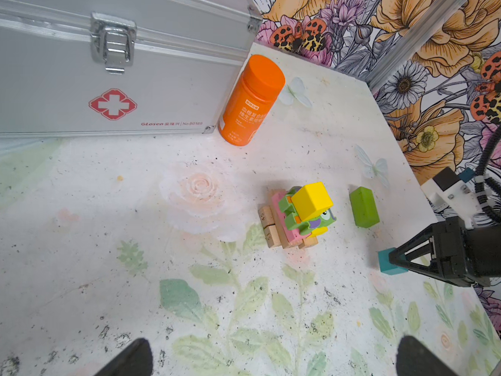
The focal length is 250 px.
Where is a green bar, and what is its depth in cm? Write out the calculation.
Position in the image: (364, 207)
Opposite edges: (358, 187), (369, 227)
Span in the image = sqrt((369 - 358)^2 + (227 - 187)^2) = 41 px
Actual span ≈ 6.9 cm
Depth = focal length * actual span / span in the image = 250 * 6.9 / 41 = 42.1 cm
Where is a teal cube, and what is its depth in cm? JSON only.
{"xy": [386, 261], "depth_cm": 39.2}
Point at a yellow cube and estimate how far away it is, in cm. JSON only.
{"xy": [311, 201], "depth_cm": 27.8}
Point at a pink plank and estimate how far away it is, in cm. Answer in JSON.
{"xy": [281, 215], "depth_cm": 31.8}
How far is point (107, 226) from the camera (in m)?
0.25
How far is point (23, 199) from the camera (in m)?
0.22
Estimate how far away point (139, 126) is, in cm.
29.3
